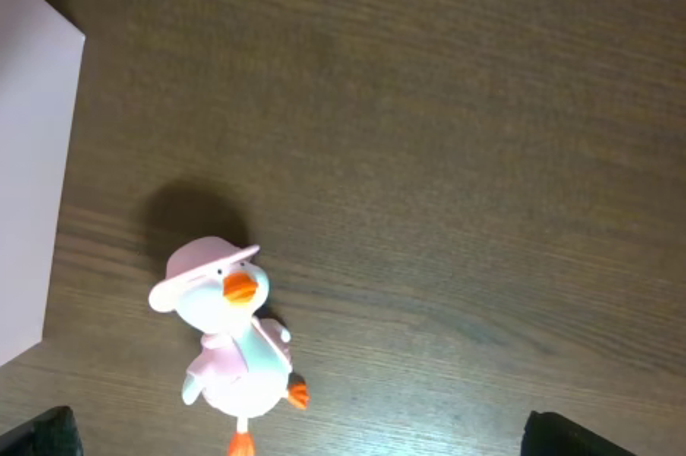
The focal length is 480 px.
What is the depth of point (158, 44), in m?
0.278
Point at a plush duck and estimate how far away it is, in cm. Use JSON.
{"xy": [212, 288], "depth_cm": 24.6}
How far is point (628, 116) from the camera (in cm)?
30.6
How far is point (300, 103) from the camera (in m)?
0.289
